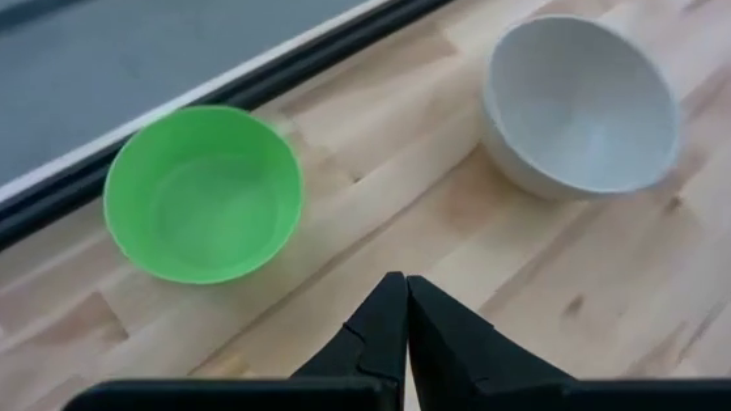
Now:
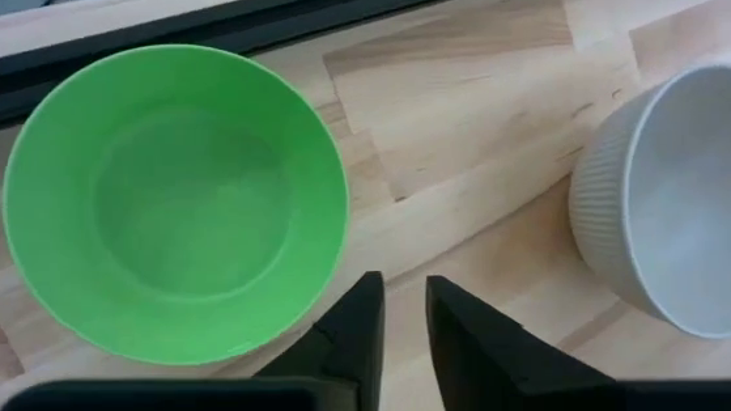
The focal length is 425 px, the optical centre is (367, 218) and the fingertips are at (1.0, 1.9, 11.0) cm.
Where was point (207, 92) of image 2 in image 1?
[213, 140]
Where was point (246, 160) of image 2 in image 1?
[243, 179]
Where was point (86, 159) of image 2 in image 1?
[147, 196]
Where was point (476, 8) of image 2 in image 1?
[380, 50]
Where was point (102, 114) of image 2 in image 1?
[151, 165]
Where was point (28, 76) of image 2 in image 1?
[95, 165]
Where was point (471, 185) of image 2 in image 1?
[410, 157]
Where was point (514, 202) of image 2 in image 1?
[450, 162]
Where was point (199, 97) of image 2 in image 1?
[209, 146]
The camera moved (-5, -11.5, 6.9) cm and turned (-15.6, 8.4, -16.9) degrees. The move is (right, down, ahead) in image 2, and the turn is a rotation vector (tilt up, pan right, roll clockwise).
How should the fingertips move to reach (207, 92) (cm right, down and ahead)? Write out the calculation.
Same point in image 1: (213, 140)
Lens distortion: small
Without the rotation = (213, 140) rotated by (15.6, -8.4, 16.9) degrees = (171, -60)
Disparity in y = -60 - 92 = -152 px
Pixels from centre = -60 - 218 = -278 px
Depth = (focal length × move down - pixels from centre × move ahead) / disparity = (425 × (-11.5) - (-278) × 6.9) / (-152) = (-4887.5 - (-1918.2)) / (-152) = -2969.3 / (-152) = 19.5 cm
Right of the camera = (x - centre x) × depth / focal length = (207 - 367) × 19.5 / 425 = -7.3 cm
Down from the camera = (y - centre y) × depth / focal length = (92 - 218) × 19.5 / 425 = -5.8 cm
From the fingertips = (right, down, depth) - fingertips = (-7.3, -5.8, 19.5) - (1.0, 1.9, 11.0) = (-8.3, -7.7, 8.5) cm
Between the fingers? no
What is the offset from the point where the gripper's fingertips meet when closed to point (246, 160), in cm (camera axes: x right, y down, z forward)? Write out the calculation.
Same point in image 1: (243, 179)
Lens distortion: small
Without the rotation = (243, 179) rotated by (15.6, -8.4, 16.9) degrees = (197, 1)
Disparity in y = 1 - 160 = -159 px
Pixels from centre = 1 - 218 = -217 px
Depth = (focal length × move down - pixels from centre × move ahead) / disparity = (425 × (-11.5) - (-217) × 6.9) / (-159) = (-4887.5 - (-1497.3)) / (-159) = -3390.2 / (-159) = 21.3 cm
Right of the camera = (x - centre x) × depth / focal length = (246 - 367) × 21.3 / 425 = -6.1 cm
Down from the camera = (y - centre y) × depth / focal length = (160 - 218) × 21.3 / 425 = -2.9 cm
From the fingertips = (right, down, depth) - fingertips = (-6.1, -2.9, 21.3) - (1.0, 1.9, 11.0) = (-7.1, -4.8, 10.3) cm
Between the fingers? no
